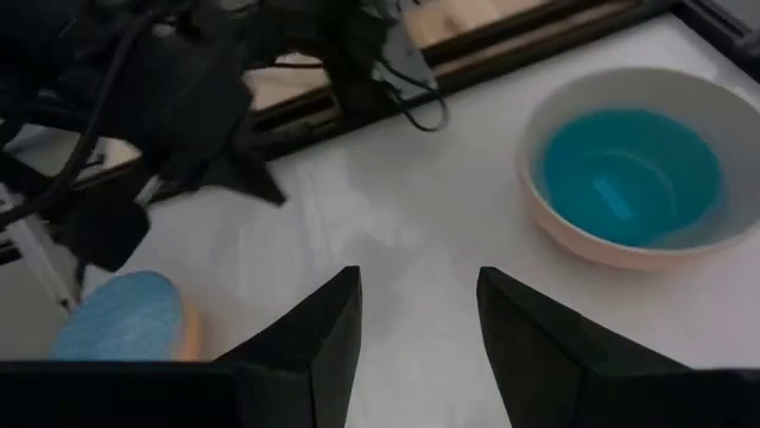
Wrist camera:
Q: Lateral offset, tool tip to the bowl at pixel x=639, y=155?
A: 21.2 cm right.
Q: How far away along the pointing direction is the bowl from the gripper fingertips?
A: About 23.3 cm.
